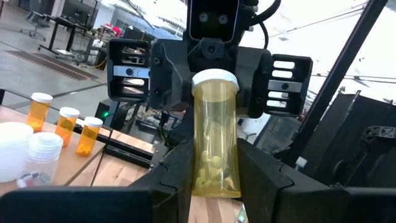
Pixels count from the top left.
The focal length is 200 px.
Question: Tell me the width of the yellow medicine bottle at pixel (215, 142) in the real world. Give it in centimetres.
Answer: 2.1 centimetres

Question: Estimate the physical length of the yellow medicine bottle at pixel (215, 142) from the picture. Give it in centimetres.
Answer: 6.6 centimetres

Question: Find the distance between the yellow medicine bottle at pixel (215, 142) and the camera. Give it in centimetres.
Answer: 9.7 centimetres

